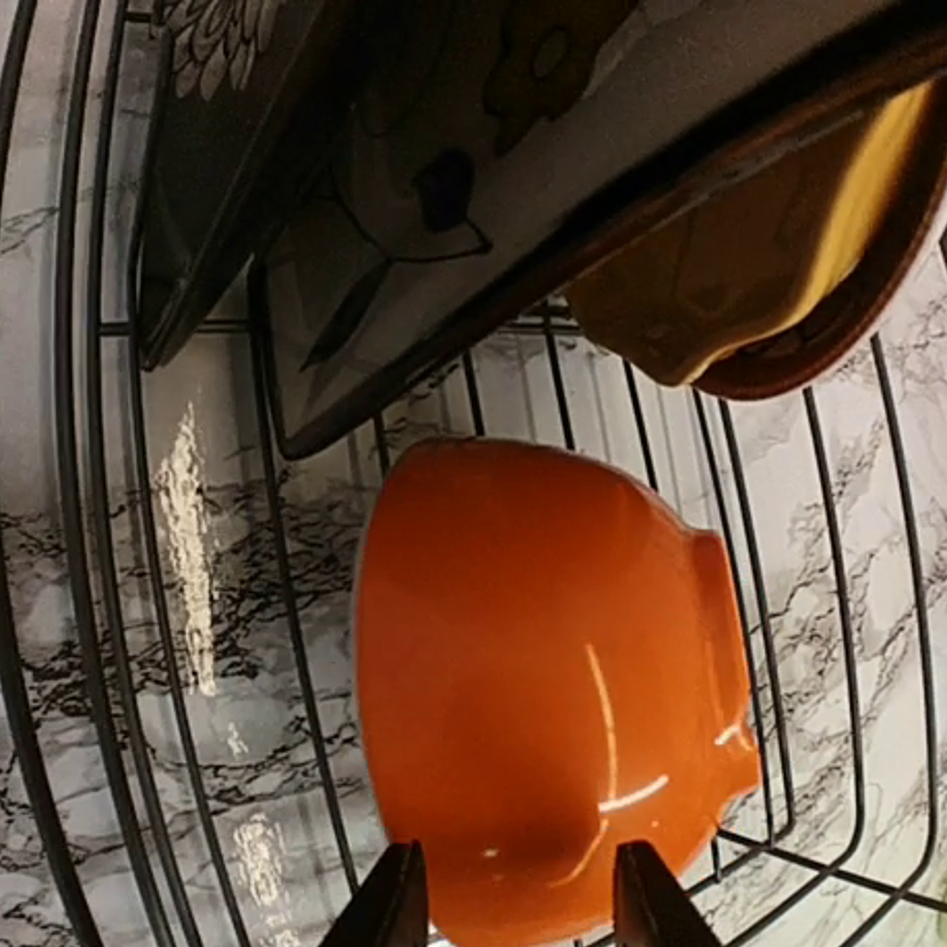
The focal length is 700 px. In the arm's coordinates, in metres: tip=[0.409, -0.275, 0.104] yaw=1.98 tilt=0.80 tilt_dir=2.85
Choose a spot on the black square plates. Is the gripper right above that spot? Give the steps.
Black square plates: pixel (358, 187)
Where the gripper would land: (492, 860)
Error right in the image: about -0.019 m
Error up in the image: about 0.117 m
Image right, in the arm's axes = (cos(yaw), sin(yaw)) = (cos(1.98), sin(1.98)) = (-0.398, 0.917)
Image up, in the arm's axes = (-sin(yaw), cos(yaw)) = (-0.917, -0.398)
Move = error right * image right + error up * image up = -0.019 * (-0.398, 0.917) + 0.117 * (-0.917, -0.398) = (-0.100, -0.064) m
New position = tip + move = (0.409, -0.275) + (-0.100, -0.064) = (0.309, -0.339) m
Length of the move = sqrt((-0.100)^2 + (-0.064)^2) = 0.119 m
Lined up (within 0.02 m)? 0.119 >= 0.02, so no
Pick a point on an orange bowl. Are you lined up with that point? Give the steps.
Orange bowl: pixel (542, 685)
Where the gripper would land: (492, 860)
Error right in the image: about 0.007 m
Error up in the image: about 0.028 m
Image right, in the arm's axes = (cos(yaw), sin(yaw)) = (cos(1.98), sin(1.98)) = (-0.398, 0.917)
Image up, in the arm's axes = (-sin(yaw), cos(yaw)) = (-0.917, -0.398)
Move = error right * image right + error up * image up = 0.007 * (-0.398, 0.917) + 0.028 * (-0.917, -0.398) = (-0.028, -0.005) m
New position = tip + move = (0.409, -0.275) + (-0.028, -0.005) = (0.381, -0.280) m
Length of the move = sqrt((-0.028)^2 + (-0.005)^2) = 0.028 m
Lined up (within 0.02 m)? 0.028 >= 0.02, so no
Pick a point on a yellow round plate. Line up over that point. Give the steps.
Yellow round plate: pixel (811, 249)
Where the gripper would land: (492, 860)
Error right in the image: about 0.037 m
Error up in the image: about 0.094 m
Image right, in the arm's axes = (cos(yaw), sin(yaw)) = (cos(1.98), sin(1.98)) = (-0.398, 0.917)
Image up, in the arm's axes = (-sin(yaw), cos(yaw)) = (-0.917, -0.398)
Move = error right * image right + error up * image up = 0.037 * (-0.398, 0.917) + 0.094 * (-0.917, -0.398) = (-0.101, -0.003) m
New position = tip + move = (0.409, -0.275) + (-0.101, -0.003) = (0.308, -0.278) m
Length of the move = sqrt((-0.101)^2 + (-0.003)^2) = 0.101 m
Lined up before the move (within 0.02 m)? 0.101 >= 0.02, so no
